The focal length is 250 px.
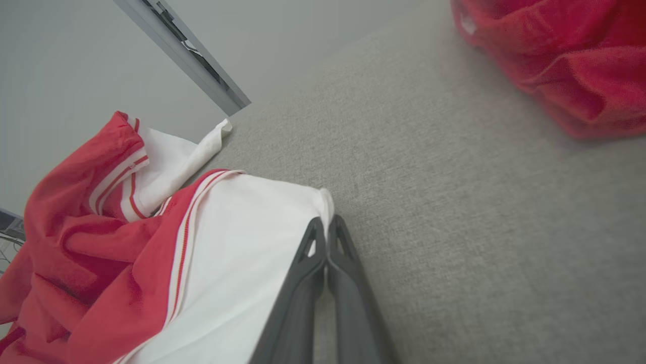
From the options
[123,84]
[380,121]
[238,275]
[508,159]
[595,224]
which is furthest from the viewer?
[123,84]

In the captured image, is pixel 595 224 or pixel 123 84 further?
pixel 123 84

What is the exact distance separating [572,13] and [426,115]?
0.213 ft

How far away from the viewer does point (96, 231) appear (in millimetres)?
168

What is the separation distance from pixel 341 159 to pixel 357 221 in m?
0.04

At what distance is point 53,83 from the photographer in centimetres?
53.0

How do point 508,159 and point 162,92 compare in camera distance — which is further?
point 162,92

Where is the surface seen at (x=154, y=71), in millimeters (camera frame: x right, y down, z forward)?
(-365, -243, 536)

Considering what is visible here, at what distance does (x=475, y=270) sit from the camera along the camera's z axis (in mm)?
80

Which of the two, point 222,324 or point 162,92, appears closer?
point 222,324

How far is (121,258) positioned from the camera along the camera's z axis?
160 mm

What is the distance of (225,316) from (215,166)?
14.9 centimetres

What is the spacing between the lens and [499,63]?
0.12 metres

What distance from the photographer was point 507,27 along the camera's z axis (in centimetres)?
9.6

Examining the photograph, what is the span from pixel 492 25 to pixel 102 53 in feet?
2.26

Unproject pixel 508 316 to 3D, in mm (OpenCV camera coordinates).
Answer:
(53, 38, 69)

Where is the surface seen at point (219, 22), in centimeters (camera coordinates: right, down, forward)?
(-20.1, -31.4, 48.3)

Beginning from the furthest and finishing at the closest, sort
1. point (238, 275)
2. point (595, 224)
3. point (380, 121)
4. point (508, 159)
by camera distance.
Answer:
point (380, 121) > point (238, 275) > point (508, 159) > point (595, 224)

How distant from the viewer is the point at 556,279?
0.225 ft

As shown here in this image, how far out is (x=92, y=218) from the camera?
17.1 cm

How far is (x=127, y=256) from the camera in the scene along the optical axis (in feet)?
0.53

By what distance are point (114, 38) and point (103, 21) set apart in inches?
1.21

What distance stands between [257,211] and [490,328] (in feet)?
0.35
